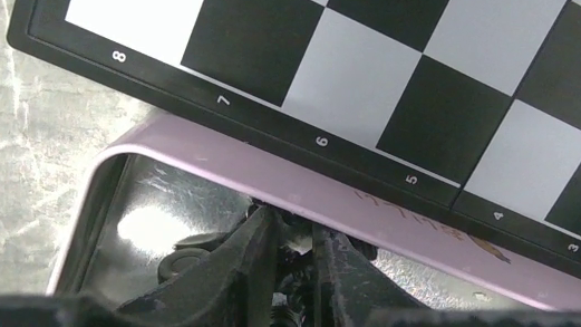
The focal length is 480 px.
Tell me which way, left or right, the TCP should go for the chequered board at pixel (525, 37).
right

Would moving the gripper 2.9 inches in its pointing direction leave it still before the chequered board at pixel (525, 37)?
no

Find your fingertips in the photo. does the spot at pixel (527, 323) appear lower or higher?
lower

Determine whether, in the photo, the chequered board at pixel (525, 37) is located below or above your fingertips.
above

